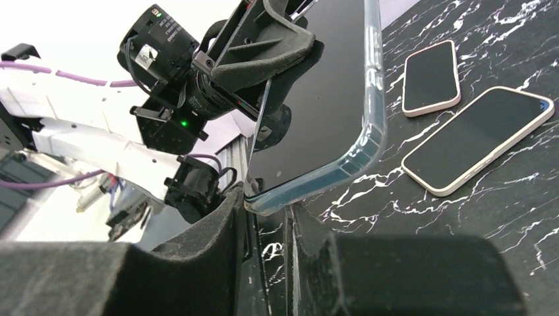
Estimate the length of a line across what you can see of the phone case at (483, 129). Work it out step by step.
Real size ≈ 15.4 cm
Endpoints: (417, 181), (531, 93)
Apparent size = sqrt((531 - 417)^2 + (181 - 93)^2) = 144 px
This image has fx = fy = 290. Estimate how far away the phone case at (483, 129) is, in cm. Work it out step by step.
Depth = focal length * real size / apparent size = 290 * 15.4 / 144 = 31.0 cm
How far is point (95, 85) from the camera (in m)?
0.34
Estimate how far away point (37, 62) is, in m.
0.35
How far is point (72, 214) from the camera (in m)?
1.37
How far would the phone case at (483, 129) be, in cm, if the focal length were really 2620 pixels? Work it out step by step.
Depth = focal length * real size / apparent size = 2620 * 15.4 / 144 = 280.2 cm
